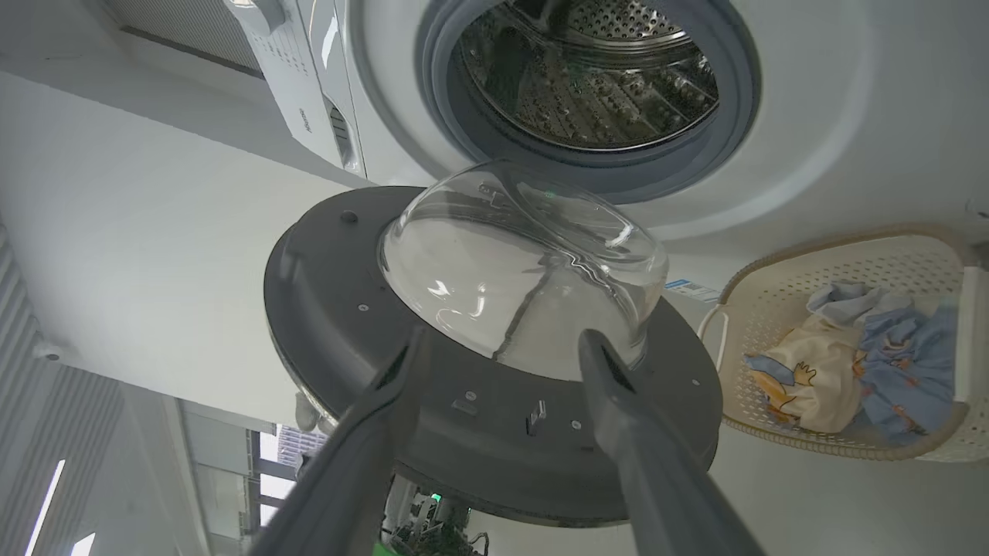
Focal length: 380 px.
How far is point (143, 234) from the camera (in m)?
1.23
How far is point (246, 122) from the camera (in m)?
1.21
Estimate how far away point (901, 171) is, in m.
0.30
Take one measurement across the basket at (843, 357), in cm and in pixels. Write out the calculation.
True size ≈ 22.8 cm
Edges: (843, 238), (843, 455)
Apparent size = 455 − 238 = 217 px
